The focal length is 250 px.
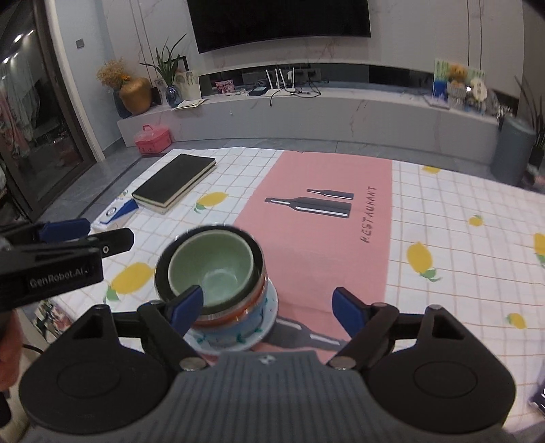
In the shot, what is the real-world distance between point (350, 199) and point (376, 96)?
121.1cm

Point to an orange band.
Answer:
(254, 300)

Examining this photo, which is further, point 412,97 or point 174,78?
point 174,78

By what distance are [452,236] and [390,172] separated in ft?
0.726

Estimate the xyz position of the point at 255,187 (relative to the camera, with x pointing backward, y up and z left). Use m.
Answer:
(-0.561, 0.095, 0.028)

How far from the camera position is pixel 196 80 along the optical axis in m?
1.702

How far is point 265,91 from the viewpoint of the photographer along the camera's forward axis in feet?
5.057

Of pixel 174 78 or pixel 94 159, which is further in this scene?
pixel 94 159

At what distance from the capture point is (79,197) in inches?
65.13

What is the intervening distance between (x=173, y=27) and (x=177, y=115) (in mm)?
758

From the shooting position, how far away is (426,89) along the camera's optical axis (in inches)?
50.22

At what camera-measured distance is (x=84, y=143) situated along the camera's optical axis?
1928 mm

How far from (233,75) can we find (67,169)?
188.0cm

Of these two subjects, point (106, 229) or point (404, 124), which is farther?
point (404, 124)

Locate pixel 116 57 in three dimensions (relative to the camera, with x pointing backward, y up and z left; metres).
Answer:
(-1.683, 1.636, 1.439)

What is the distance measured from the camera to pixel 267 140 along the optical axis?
5.433 feet

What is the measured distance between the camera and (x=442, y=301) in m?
0.298

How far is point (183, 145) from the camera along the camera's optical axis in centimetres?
186.4

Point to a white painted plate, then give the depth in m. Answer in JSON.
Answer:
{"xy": [262, 332], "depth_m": 0.292}
